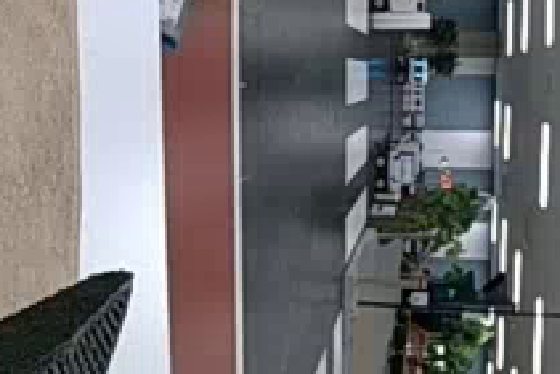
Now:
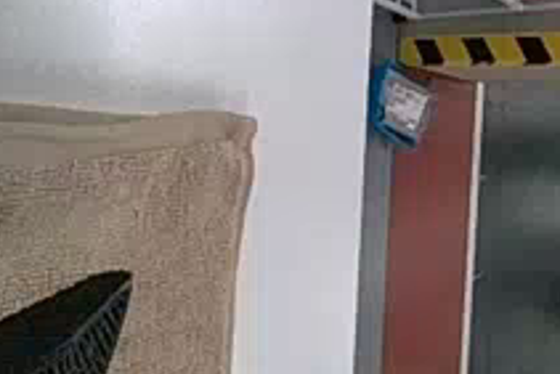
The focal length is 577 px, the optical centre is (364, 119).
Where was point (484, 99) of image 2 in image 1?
[239, 9]
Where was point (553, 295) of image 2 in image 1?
[313, 199]
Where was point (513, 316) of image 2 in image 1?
[280, 217]
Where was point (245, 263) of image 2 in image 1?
out of view
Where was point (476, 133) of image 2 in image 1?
[234, 43]
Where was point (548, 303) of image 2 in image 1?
[309, 204]
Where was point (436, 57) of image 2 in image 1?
out of view
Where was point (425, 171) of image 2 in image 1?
[187, 76]
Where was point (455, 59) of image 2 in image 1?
out of view
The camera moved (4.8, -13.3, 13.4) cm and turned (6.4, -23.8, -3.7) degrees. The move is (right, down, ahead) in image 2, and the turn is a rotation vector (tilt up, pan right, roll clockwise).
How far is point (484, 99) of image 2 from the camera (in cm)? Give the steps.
Match in image 1: (239, 9)
Lens distortion: small
Corrected for the turn = (239, 9) rotated by (-6.4, 23.8, 3.7) degrees = (488, 76)
Shift in y = 76 - 99 = -23 px
Pixels from centre = 76 - 119 = -43 px
Depth = (focal length · move down - pixels from centre · move ahead) / shift = (577 · (-13.3) - (-43) · 13.4) / (-23) = (-7674.1 - (-576.2)) / (-23) = -7097.9 / (-23) = 308.6 cm
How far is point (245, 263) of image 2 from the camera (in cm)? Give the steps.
Match in image 1: out of view, so can't triangulate
Depth by eye ≈ 29.5 cm
